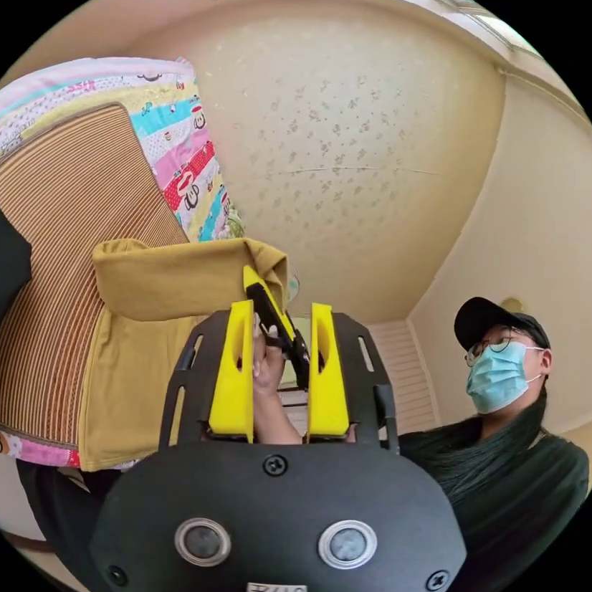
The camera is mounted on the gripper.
In terms of distance from the camera, by what margin does the spot at pixel (374, 260) exceed the spot at pixel (389, 210)? Answer in cm. Answer in a sentence. Answer: From the camera, the spot at pixel (374, 260) is more distant than the spot at pixel (389, 210) by 52 centimeters.
the camera and the spot at pixel (421, 207) more than 400 centimeters apart? Answer: no
Please report the distance between the lens and the spot at pixel (218, 181). Answer in cm. Answer in a sentence. Answer: The spot at pixel (218, 181) sits 131 centimeters from the camera.
Depth estimate for the spot at pixel (418, 283), please. Answer in cm. Answer in a sentence. Answer: In camera coordinates, the spot at pixel (418, 283) has a depth of 280 centimeters.
whether the spot at pixel (415, 271) is farther from the viewer than the spot at pixel (125, 382) Answer: yes
what's the real distance the spot at pixel (389, 210) to the spot at pixel (218, 181)
Answer in cm. Answer in a sentence. Answer: distance from the spot at pixel (389, 210) to the spot at pixel (218, 181) is roughly 164 centimeters
Give the 3D distance separating the spot at pixel (415, 271) and the spot at pixel (374, 260). Answer in cm. Answer in a sentence. Answer: Measured in 3D, the distance from the spot at pixel (415, 271) to the spot at pixel (374, 260) is 76 centimeters.
